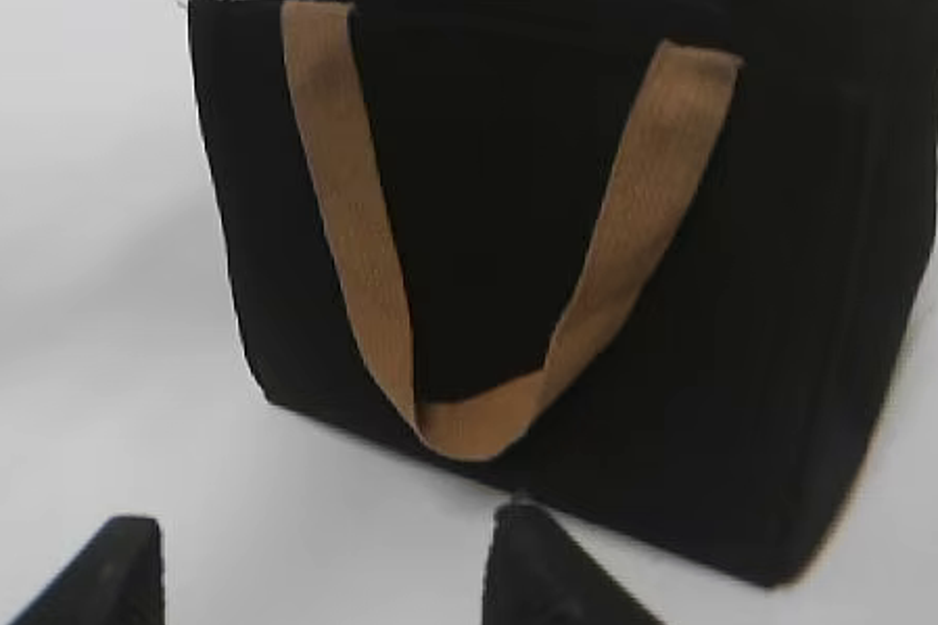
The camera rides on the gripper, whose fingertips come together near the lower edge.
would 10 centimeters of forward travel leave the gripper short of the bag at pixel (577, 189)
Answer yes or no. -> Yes.
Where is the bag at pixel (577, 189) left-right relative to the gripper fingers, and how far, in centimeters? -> right by 8.1
